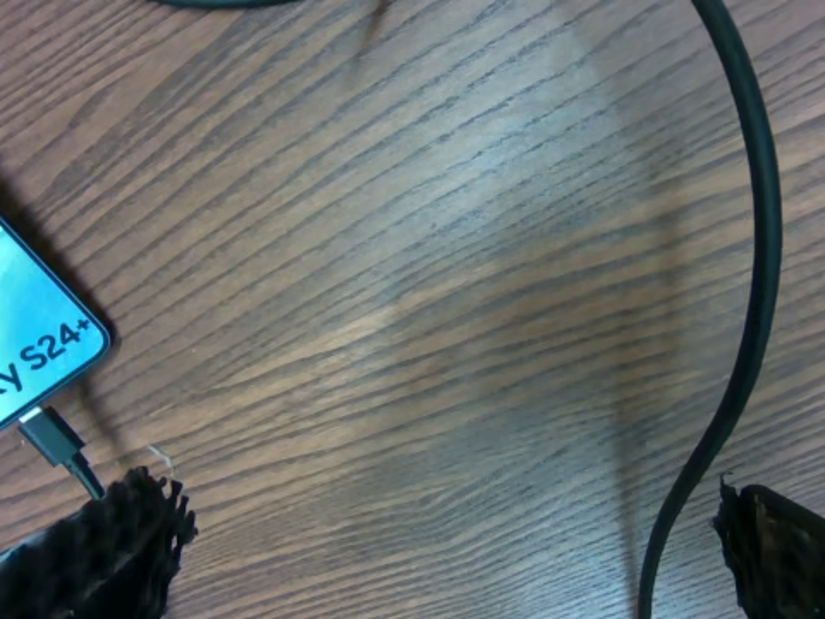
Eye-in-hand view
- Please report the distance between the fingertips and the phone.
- 21.8 cm
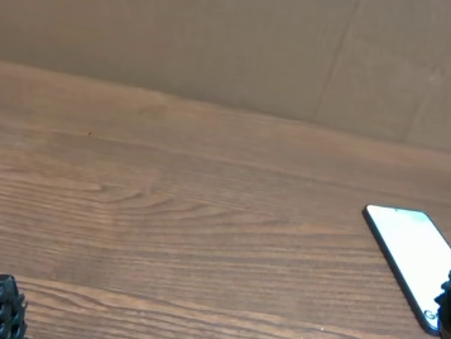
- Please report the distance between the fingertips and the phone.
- 35.3 cm
